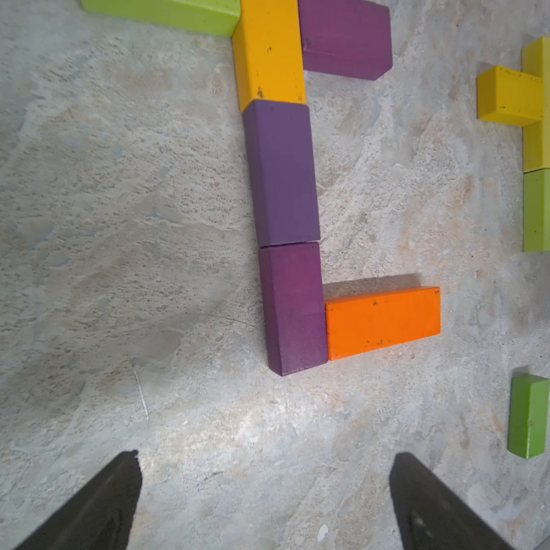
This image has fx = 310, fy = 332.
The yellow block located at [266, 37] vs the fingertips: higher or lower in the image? higher
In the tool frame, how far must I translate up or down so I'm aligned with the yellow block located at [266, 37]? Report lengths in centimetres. up by 11.9
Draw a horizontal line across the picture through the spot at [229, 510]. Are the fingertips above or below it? above
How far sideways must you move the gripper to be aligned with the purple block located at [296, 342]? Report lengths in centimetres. right by 1.4
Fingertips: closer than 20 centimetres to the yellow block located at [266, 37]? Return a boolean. true
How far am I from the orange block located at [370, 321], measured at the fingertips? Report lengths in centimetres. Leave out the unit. 9.6
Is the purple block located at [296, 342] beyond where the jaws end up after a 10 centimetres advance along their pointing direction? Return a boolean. false
